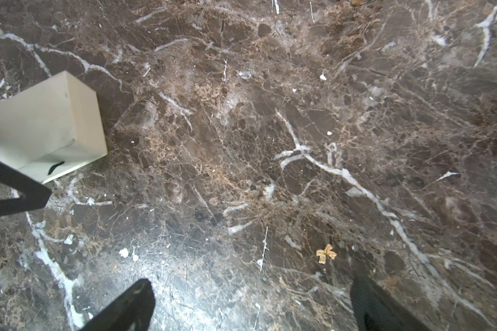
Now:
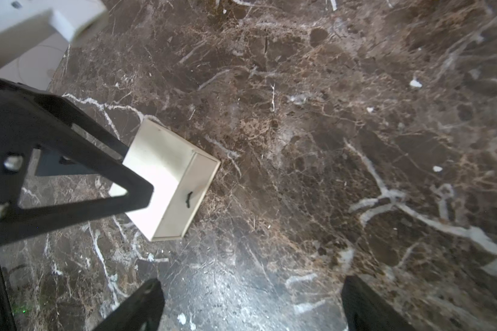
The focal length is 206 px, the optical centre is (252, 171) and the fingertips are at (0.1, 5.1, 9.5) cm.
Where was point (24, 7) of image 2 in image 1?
out of view
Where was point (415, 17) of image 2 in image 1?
[327, 33]
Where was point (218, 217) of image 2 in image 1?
[168, 164]
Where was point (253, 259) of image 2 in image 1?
[197, 197]
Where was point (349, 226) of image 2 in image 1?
[273, 169]
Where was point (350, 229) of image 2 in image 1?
[273, 171]
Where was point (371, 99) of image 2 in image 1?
[295, 83]
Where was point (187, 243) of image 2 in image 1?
[134, 187]
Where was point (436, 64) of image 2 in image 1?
[335, 67]
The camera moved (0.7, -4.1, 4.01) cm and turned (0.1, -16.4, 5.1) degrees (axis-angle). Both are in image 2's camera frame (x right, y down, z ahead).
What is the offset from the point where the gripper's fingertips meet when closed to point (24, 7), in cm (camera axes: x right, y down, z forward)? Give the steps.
Match in image 1: out of view, so can't triangulate
Depth ≈ 10.9 cm
Right of the camera ≈ -12.2 cm
Down from the camera ≈ -8.2 cm
From the fingertips = (right, down, depth) - fingertips = (-12.2, -8.2, 10.9) - (0.1, 5.1, 9.5) = (-12.3, -13.3, 1.4) cm
Between the fingers? no
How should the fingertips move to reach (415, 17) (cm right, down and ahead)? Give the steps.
Match in image 1: (327, 33)
Lens distortion: small
With the camera's turn undone = (327, 33) rotated by (-0.1, 16.4, -5.1) degrees = (388, 2)
Shift in x = 388 - 415 = -27 px
Pixels from centre = 388 - 252 = 136 px
Depth = (focal length × move right - pixels from centre × move ahead) / shift = (206 × 0.7 - 136 × 4.01) / (-27) = (144.2 - 545.36) / (-27) = -401.16 / (-27) = 14.9 cm
Right of the camera ≈ 11.8 cm
Down from the camera ≈ -10.5 cm
From the fingertips = (right, down, depth) - fingertips = (11.8, -10.5, 14.9) - (0.1, 5.1, 9.5) = (11.7, -15.6, 5.4) cm
Between the fingers? no
